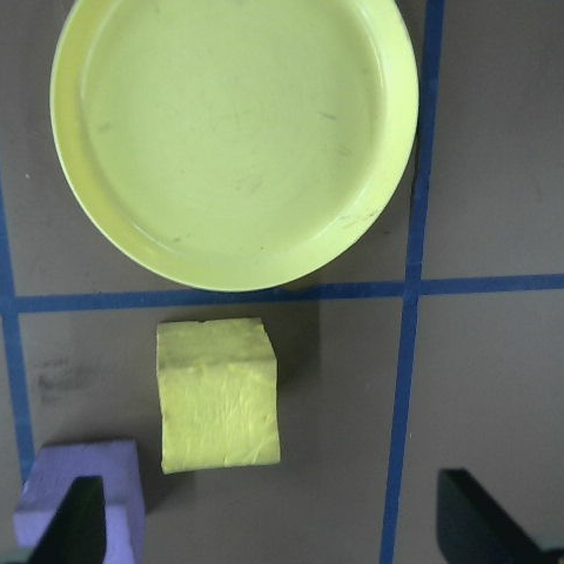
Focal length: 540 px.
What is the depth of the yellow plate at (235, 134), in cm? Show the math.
Physical span ≈ 18.3 cm
Edges: (56, 145), (410, 145)
Span in pixels = 410 - 56 = 354 px
Depth = focal length · physical span / span in pixels = 540 · 18.3 / 354 = 27.9 cm
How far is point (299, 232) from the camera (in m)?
0.30
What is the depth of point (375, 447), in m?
0.36
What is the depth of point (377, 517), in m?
0.37
